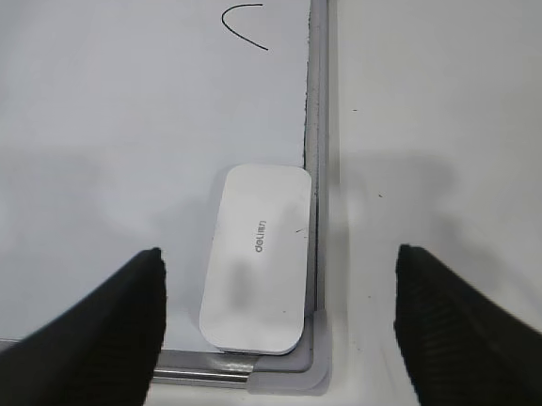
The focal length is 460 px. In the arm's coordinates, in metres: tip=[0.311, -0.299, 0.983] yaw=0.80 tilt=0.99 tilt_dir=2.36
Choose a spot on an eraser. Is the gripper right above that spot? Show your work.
Eraser: at (258, 257)
Going straight down, the gripper lands at: (269, 386)
Gap right in the image ≈ -0.007 m
Gap up in the image ≈ 0.072 m
Image right, in the arm's axes = (cos(yaw), sin(yaw)) = (cos(0.80), sin(0.80)) = (0.697, 0.717)
Image up, in the arm's axes = (-sin(yaw), cos(yaw)) = (-0.717, 0.697)
Move = gap right × image right + gap up × image up = -0.007 × (0.697, 0.717) + 0.072 × (-0.717, 0.697) = (-0.057, 0.045) m
Goal = tip + move = (0.311, -0.299) + (-0.057, 0.045) = (0.254, -0.254) m
Length of the move = √((-0.057)² + 0.045²) = 0.073 m
Lined up (within 0.02 m)? 0.073 ≥ 0.02, so no
